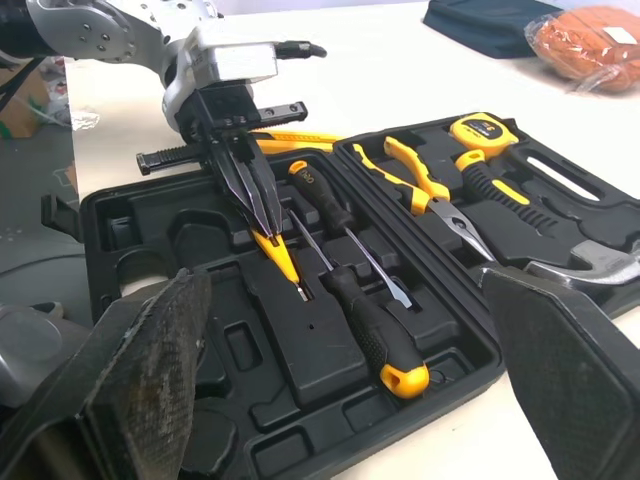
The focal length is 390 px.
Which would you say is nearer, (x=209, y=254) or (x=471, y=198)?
(x=209, y=254)

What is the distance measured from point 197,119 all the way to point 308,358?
6.65 inches

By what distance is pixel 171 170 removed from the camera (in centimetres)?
33.6

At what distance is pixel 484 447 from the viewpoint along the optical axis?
7.37 inches

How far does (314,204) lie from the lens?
0.289 metres

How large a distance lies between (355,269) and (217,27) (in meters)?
0.155

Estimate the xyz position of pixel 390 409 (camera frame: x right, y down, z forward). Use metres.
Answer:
(0.034, 0.082, 0.192)

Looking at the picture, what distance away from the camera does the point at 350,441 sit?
16.3cm

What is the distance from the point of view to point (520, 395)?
0.084m

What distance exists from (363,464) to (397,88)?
0.449 meters

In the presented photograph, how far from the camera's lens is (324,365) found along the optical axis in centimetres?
19.7

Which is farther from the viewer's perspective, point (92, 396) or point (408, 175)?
point (408, 175)

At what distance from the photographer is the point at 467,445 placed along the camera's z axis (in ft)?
0.616

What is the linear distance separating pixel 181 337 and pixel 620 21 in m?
0.704

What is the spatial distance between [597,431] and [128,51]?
337mm

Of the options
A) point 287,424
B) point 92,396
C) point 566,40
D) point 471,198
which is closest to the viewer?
point 92,396

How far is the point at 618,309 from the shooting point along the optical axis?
0.717ft

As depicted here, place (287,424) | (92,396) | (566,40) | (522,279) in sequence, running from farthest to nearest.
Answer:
(566,40) > (287,424) > (522,279) > (92,396)

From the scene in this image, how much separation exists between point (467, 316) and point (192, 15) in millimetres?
273

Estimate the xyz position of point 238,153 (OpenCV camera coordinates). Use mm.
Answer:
(-56, -60, 268)

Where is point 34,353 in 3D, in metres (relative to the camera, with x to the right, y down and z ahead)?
(-0.252, 0.099, 0.343)

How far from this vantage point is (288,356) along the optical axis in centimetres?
19.8

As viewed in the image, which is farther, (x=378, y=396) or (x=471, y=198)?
(x=471, y=198)
